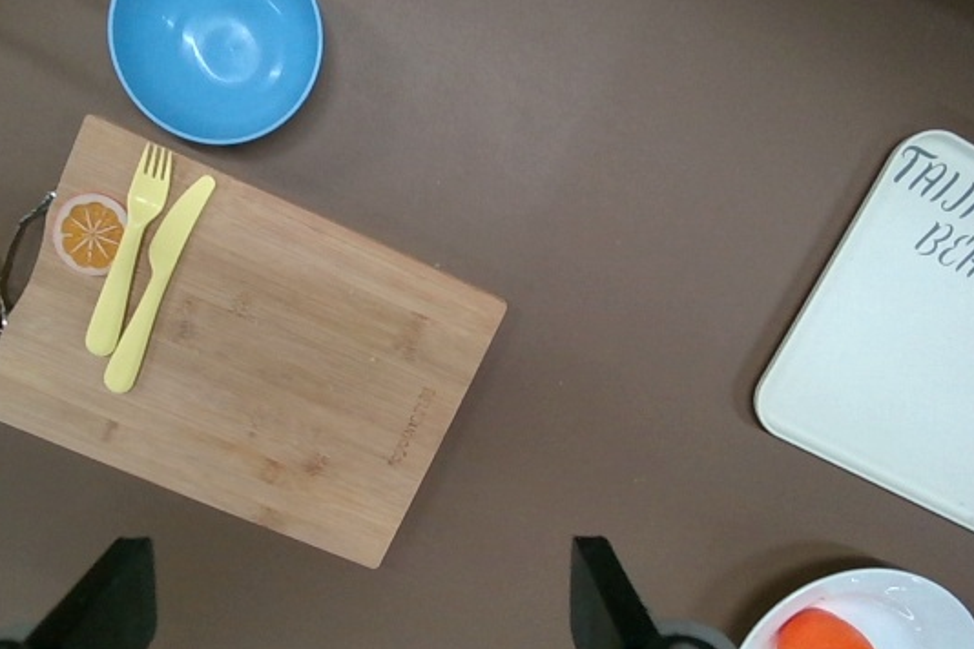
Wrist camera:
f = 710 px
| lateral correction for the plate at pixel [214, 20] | left |
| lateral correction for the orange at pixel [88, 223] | left |
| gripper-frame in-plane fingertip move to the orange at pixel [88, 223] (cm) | left 21.9, up 7.6 |
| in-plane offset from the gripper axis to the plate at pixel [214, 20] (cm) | left 12.4, up 21.5 |
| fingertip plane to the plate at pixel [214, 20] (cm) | 34.0 |
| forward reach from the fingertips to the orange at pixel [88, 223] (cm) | 34.5 |
